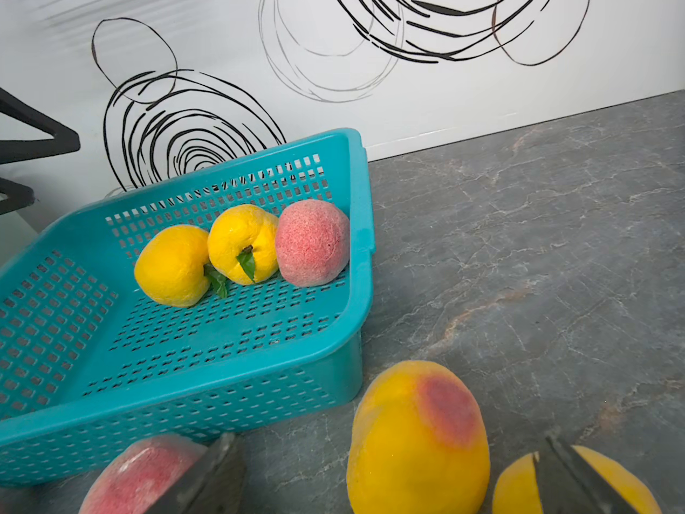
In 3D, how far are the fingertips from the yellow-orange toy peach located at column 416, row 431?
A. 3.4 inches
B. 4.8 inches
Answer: A. 3.4 inches
